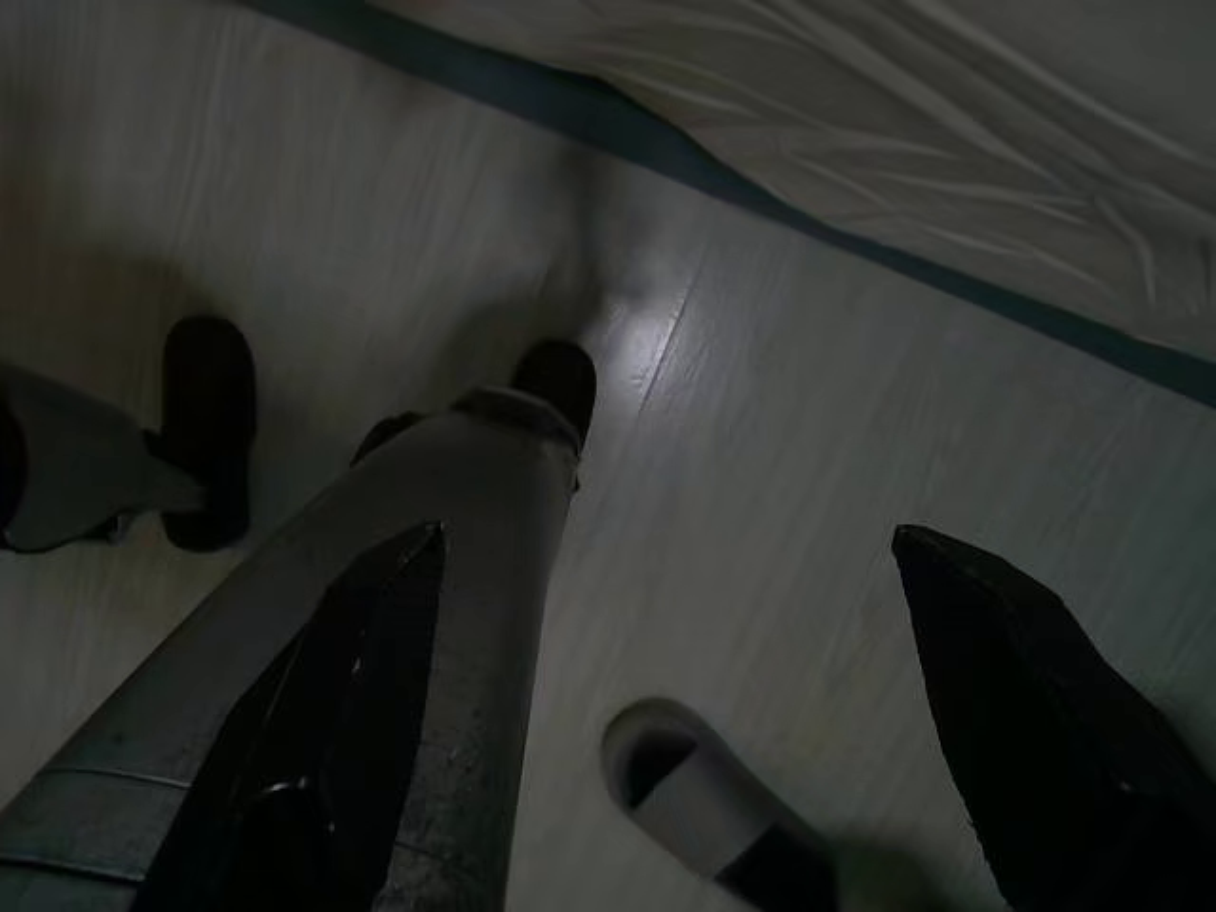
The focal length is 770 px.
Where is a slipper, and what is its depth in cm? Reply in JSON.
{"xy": [696, 787], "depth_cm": 66.3}
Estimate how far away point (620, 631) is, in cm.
66.4
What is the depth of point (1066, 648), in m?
0.081
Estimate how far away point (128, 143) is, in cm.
57.2
